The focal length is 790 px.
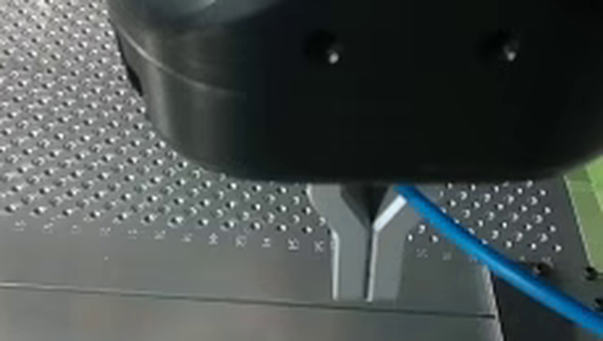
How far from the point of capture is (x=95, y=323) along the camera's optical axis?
529 mm

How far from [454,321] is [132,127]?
1.005 feet

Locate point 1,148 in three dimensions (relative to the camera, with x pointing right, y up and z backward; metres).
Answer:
(-0.235, 0.017, -0.632)

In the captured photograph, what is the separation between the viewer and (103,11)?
0.77 meters

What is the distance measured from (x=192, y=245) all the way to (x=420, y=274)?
0.565 feet

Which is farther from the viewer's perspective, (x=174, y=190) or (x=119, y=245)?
(x=174, y=190)

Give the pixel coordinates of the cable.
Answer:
[554, 308]

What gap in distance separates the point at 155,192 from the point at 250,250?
9.0cm

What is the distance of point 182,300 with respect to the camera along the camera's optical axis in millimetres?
551

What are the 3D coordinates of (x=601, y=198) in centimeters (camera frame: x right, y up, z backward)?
(25.5, -2.4, -67.7)

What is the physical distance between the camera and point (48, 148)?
0.64 meters

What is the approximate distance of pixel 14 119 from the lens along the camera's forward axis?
65.7 cm

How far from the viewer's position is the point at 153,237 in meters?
0.59

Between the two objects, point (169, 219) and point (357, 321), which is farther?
point (169, 219)

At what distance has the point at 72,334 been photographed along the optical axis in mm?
521

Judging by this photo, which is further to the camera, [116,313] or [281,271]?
[281,271]

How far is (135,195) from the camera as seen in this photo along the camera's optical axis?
61.4 cm

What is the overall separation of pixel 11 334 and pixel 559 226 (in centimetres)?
42.5
